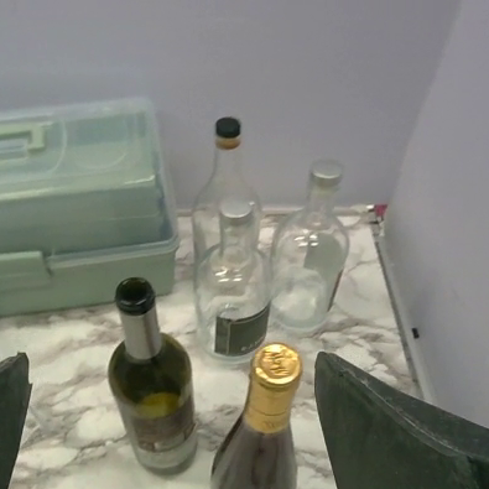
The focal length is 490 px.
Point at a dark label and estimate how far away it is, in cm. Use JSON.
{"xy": [242, 334], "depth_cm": 56.9}
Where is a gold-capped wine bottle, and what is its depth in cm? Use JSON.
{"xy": [253, 473], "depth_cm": 35.5}
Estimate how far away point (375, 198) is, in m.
0.818
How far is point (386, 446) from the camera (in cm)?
9.3
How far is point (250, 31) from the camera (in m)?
0.610
